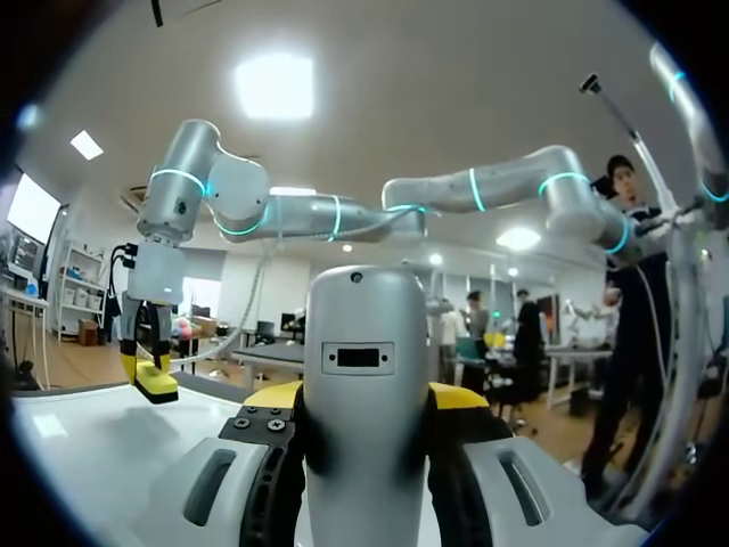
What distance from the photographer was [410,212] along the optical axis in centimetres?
52.1

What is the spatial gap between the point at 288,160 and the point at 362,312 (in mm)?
2758

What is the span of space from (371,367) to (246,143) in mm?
2718

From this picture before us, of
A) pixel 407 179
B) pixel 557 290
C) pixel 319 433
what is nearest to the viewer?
pixel 319 433

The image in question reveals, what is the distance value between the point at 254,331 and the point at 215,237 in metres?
2.03

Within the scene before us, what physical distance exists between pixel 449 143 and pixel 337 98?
1.11 metres

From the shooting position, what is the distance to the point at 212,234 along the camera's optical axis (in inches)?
155.37

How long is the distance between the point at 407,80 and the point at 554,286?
16.432ft

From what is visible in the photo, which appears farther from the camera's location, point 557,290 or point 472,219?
point 557,290

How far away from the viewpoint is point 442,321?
80.05 inches

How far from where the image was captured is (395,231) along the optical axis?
52.6 centimetres

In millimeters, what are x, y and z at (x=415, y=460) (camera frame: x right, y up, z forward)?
(17, -68, 72)

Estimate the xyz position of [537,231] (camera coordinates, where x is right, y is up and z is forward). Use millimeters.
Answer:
(2751, 828, 3235)

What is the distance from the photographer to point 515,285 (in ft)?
14.95

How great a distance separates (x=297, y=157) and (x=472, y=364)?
2.66 metres

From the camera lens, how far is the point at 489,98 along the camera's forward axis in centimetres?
131.7

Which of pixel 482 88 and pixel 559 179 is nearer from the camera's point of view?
pixel 559 179

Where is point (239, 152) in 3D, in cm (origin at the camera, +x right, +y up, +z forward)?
(-142.4, 142.0, 207.7)

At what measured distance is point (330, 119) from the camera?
69.69 inches

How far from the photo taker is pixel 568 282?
12.680 ft

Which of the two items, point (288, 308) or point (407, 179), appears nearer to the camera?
point (407, 179)

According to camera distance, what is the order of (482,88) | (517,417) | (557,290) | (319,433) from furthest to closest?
(557,290)
(517,417)
(482,88)
(319,433)

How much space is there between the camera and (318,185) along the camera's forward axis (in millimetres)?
2796
